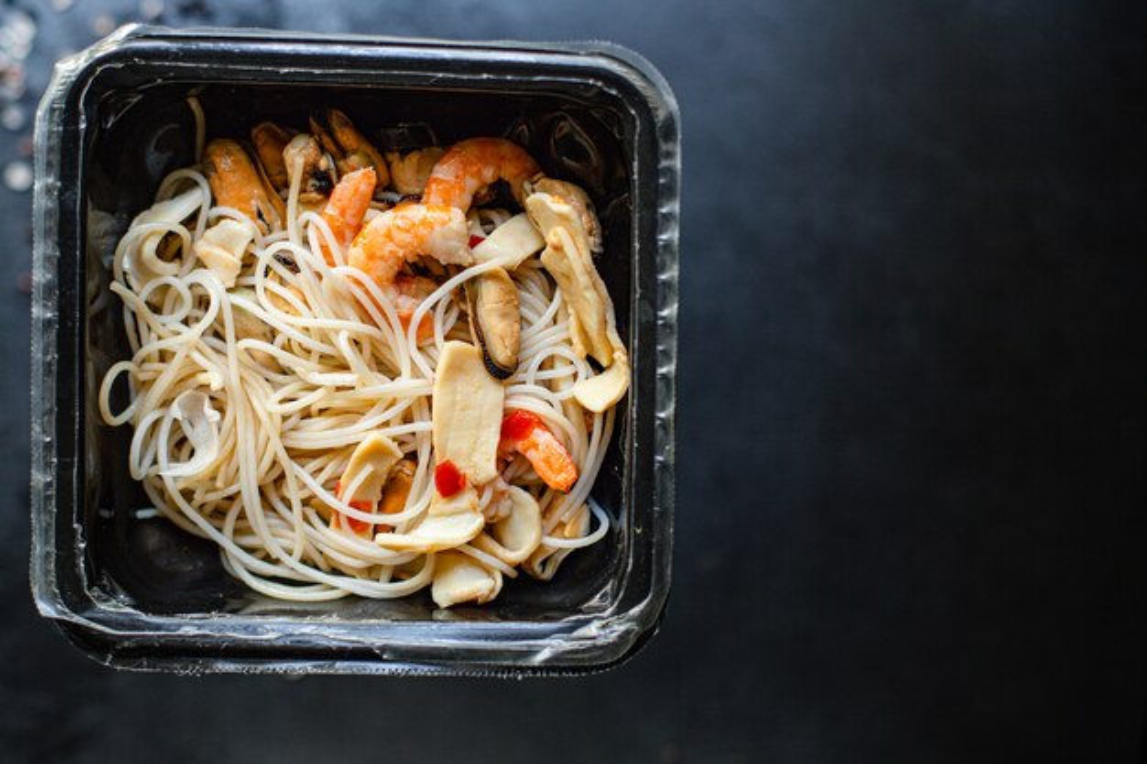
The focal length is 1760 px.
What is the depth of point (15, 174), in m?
0.503
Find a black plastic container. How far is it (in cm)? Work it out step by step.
Location: (81, 341)
Endpoints: (142, 665), (521, 44)
Size in pixels = √((521 - 142)² + (665 - 44)²) = 728 px
Actual size ≈ 17.7 cm
Depth = focal length · actual size / size in pixels = 1760 · 17.7 / 728 = 42.8 cm
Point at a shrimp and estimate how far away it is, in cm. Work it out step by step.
Location: (409, 240)
Endpoints: (347, 255), (466, 226)
Size in pixels = √((466 - 347)² + (255 - 226)²) = 122 px
Actual size ≈ 3.1 cm
Depth = focal length · actual size / size in pixels = 1760 · 3.1 / 122 = 44.7 cm
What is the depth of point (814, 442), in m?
0.514
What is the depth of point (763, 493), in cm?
51.3
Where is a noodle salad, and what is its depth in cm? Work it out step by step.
Location: (367, 361)
Endpoints: (118, 251), (598, 464)
Size in pixels = √((598 - 118)² + (464 - 251)²) = 525 px
Actual size ≈ 13.6 cm
Depth = focal length · actual size / size in pixels = 1760 · 13.6 / 525 = 45.6 cm
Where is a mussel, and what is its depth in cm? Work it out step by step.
Location: (495, 319)
Endpoints: (488, 272), (504, 378)
Size in pixels = √((504 - 488)² + (378 - 272)²) = 107 px
Actual size ≈ 2.8 cm
Depth = focal length · actual size / size in pixels = 1760 · 2.8 / 107 = 46.1 cm
